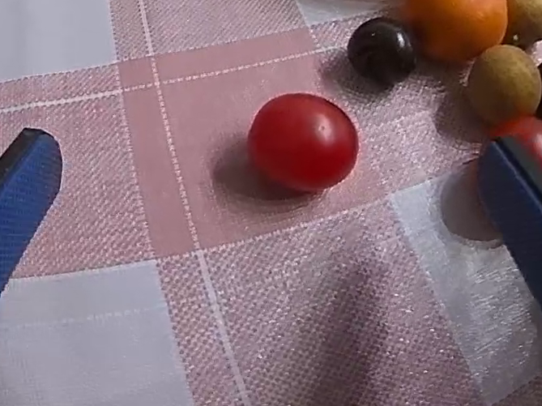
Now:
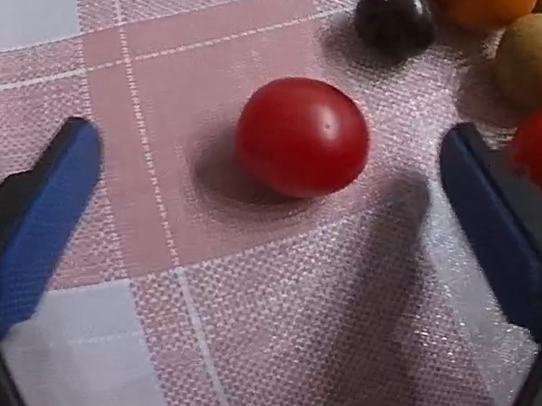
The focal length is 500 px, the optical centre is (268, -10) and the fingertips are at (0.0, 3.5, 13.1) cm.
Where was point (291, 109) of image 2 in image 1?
[294, 117]
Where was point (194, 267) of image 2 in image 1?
[211, 250]
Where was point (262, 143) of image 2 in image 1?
[269, 147]
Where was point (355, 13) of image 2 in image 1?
[348, 48]
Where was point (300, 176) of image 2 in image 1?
[301, 173]
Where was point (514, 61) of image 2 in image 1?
[482, 85]
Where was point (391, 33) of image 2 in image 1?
[379, 64]
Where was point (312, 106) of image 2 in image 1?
[311, 114]
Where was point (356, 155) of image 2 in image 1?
[348, 157]
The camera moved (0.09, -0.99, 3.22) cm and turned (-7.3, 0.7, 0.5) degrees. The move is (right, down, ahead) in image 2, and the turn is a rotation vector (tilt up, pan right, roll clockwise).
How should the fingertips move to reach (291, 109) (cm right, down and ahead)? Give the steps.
In image 1: (294, 117)
Lens distortion: small
With the camera's turn undone = (294, 117) rotated by (7.3, -0.7, -0.5) degrees = (288, 51)
Disparity in y = 51 - 109 = -58 px
Pixels from centre = 51 - (-10) = 61 px
Depth = (focal length * move down - pixels from centre * move ahead) / disparity = (500 * (-0.99) - 61 * 3.22) / (-58) = (-495 - 196.42) / (-58) = -691.42 / (-58) = 11.9 cm
Right of the camera = (x - centre x) * depth / focal length = (291 - 268) * 11.9 / 500 = 0.5 cm
Down from the camera = (y - centre y) * depth / focal length = (109 - (-10)) * 11.9 / 500 = 2.8 cm
From the fingertips = (right, down, depth) - fingertips = (0.5, 2.8, 11.9) - (0.0, 3.5, 13.1) = (0.5, -0.7, -1.2) cm
Would the fingertips close on that exact spot? yes
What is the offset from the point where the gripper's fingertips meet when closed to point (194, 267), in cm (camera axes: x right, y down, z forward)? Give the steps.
In image 1: (211, 250)
Lens distortion: large, but it has little effect on this depth
With the camera's turn undone = (211, 250) rotated by (7.3, -0.7, -0.5) degrees = (210, 174)
Disparity in y = 174 - 267 = -93 px
Pixels from centre = 174 - (-10) = 184 px
Depth = (focal length * move down - pixels from centre * move ahead) / disparity = (500 * (-0.99) - 184 * 3.22) / (-93) = (-495 - 592.48) / (-93) = -1087.48 / (-93) = 11.7 cm
Right of the camera ≈ -2.0 cm
Down from the camera ≈ 7.4 cm
From the fingertips = (right, down, depth) - fingertips = (-2.0, 7.4, 11.7) - (0.0, 3.5, 13.1) = (-2.0, 3.9, -1.4) cm
Would the fingertips close on that exact spot? no
